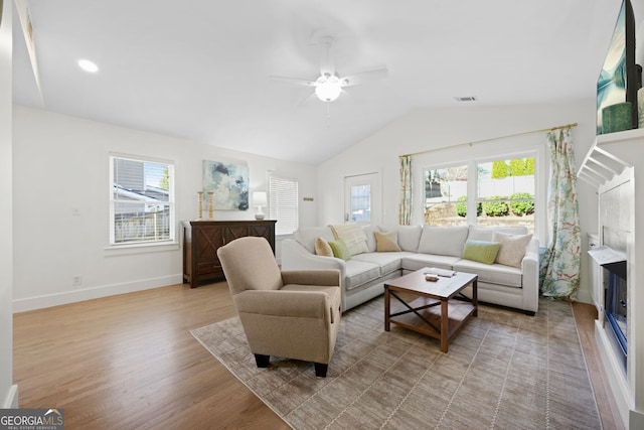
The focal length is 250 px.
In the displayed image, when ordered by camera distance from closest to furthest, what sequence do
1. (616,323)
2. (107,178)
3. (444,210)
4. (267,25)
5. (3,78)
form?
1. (3,78)
2. (616,323)
3. (267,25)
4. (107,178)
5. (444,210)

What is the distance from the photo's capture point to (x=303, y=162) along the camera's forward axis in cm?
611

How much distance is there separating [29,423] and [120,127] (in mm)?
3615

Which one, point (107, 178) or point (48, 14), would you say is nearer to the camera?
point (48, 14)

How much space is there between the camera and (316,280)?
7.73 feet

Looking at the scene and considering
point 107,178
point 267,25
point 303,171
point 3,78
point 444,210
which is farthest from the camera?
point 303,171

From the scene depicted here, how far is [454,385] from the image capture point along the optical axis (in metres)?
1.70

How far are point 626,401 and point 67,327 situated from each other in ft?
14.3

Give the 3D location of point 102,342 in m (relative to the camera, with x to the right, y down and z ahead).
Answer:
(-1.96, 1.14, 2.27)

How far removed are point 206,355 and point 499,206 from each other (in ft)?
14.5

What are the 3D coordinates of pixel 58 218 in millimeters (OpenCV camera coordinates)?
(-3294, 38, 3188)

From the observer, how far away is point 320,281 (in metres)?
2.34

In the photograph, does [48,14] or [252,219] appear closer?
[48,14]

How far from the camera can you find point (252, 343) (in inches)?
74.1

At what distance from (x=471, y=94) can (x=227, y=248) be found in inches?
149

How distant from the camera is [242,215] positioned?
16.4 feet

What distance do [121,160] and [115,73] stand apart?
56.8 inches

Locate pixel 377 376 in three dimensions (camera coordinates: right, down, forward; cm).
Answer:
(39, 114, 179)

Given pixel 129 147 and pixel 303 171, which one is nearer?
pixel 129 147

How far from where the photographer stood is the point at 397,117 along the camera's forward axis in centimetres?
495

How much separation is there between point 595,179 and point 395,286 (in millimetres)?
2084

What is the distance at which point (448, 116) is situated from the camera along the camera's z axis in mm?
4367

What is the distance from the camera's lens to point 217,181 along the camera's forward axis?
15.1 ft
